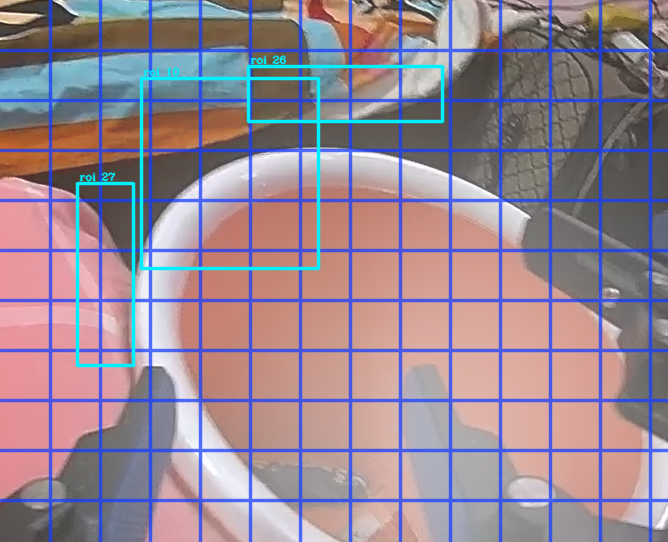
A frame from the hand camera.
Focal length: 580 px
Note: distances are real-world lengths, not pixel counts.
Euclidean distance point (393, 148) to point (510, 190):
0.174 m.
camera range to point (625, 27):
0.694 m.
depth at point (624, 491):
0.237 m.
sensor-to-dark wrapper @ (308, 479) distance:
0.473 m.
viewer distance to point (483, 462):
0.087 m.
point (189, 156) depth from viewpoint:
0.530 m.
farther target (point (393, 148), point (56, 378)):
Point (393, 148).
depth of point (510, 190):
0.736 m.
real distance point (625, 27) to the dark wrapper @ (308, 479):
0.715 m.
